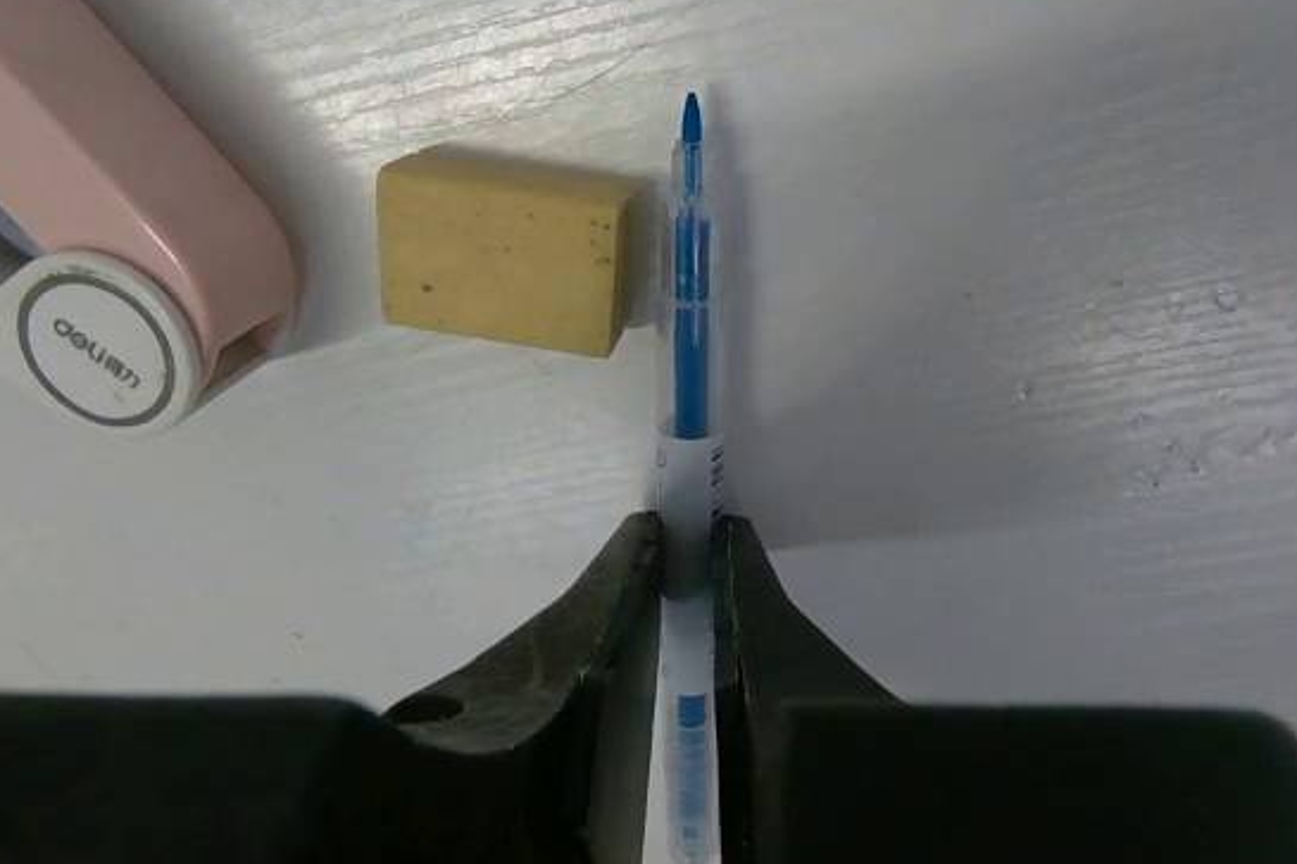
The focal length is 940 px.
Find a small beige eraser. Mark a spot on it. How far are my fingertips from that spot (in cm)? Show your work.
Where the fingertips would meet: at (688, 539), depth: about 14.9 cm
Small beige eraser: at (500, 248), depth: about 12.1 cm
Forward = object depth - fingertip depth = 12.1 - 14.9 = -2.8 cm
Right of the fingertips: about -2.3 cm
Down from the fingertips: about -4.1 cm
Total distance = sqrt(forward^2 + right^2 + down^2) = sqrt((-2.8)^2 + (-2.3)^2 + (-4.1)^2) = 5.5 cm
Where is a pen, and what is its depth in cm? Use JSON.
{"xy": [691, 451], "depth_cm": 13.7}
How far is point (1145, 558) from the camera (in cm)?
14.4
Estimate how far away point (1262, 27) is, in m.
0.110
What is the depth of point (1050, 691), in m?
0.157
